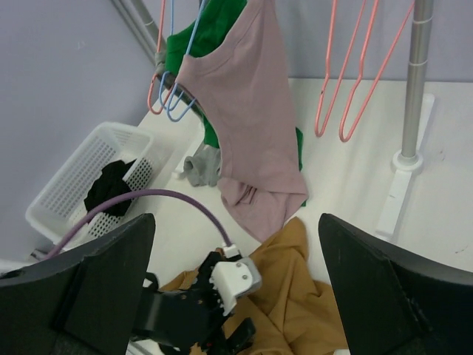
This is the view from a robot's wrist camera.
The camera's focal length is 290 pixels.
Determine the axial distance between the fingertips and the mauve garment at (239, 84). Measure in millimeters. about 375 mm
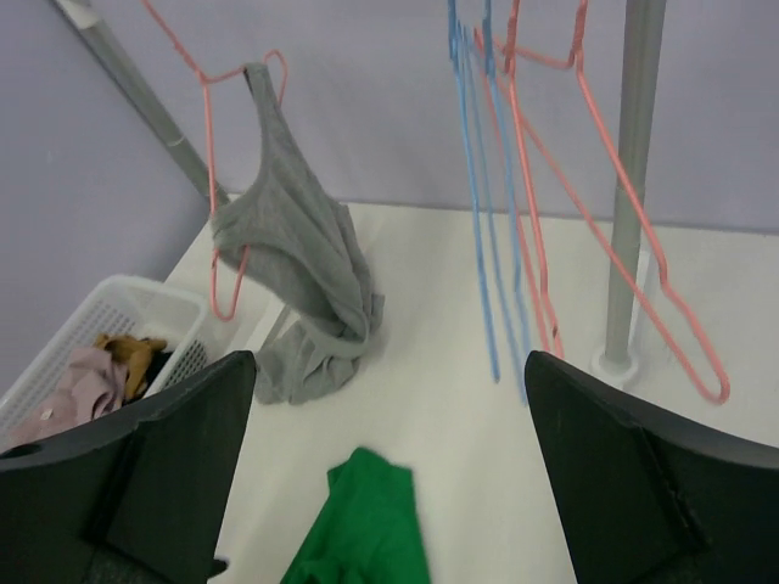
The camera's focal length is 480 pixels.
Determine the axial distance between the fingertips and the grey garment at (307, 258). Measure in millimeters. about 329 mm
